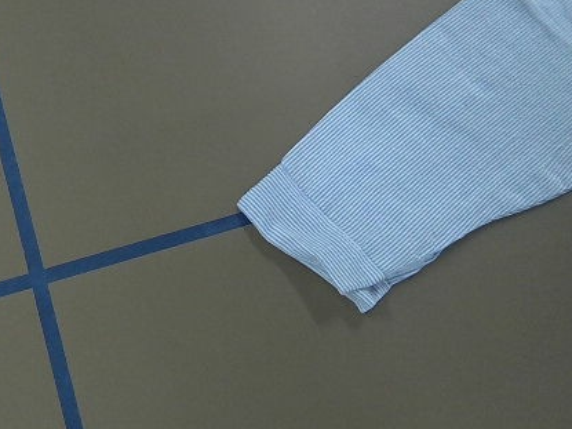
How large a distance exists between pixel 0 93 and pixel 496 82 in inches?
14.40

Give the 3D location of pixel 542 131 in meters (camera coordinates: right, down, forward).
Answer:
(0.192, -0.063, 0.498)

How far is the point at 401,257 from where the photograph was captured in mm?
447

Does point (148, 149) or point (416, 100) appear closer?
point (148, 149)

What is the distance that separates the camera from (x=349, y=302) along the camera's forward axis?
0.449 meters

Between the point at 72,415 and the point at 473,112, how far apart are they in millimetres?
354

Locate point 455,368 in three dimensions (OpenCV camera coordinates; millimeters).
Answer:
(115, 105, 454)

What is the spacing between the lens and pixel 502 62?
50.3cm

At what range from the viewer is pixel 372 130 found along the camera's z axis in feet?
1.549

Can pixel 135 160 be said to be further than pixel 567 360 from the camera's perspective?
No

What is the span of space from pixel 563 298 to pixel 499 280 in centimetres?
4.8

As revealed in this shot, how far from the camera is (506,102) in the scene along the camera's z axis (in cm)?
49.7

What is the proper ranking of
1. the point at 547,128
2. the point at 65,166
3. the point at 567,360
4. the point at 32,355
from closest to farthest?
1. the point at 32,355
2. the point at 65,166
3. the point at 567,360
4. the point at 547,128

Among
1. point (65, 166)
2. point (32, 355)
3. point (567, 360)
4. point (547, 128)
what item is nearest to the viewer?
point (32, 355)

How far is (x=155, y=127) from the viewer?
1.467 ft

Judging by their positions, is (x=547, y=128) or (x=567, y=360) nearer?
(x=567, y=360)

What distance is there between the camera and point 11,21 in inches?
17.40

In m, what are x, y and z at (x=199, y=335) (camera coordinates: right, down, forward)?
(-0.058, 0.081, 0.426)

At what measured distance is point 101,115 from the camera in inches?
17.39

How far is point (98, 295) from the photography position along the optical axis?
1.374 ft

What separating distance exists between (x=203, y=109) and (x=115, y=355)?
18.0cm

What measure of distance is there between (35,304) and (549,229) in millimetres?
366

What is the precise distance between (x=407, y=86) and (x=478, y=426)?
0.798ft
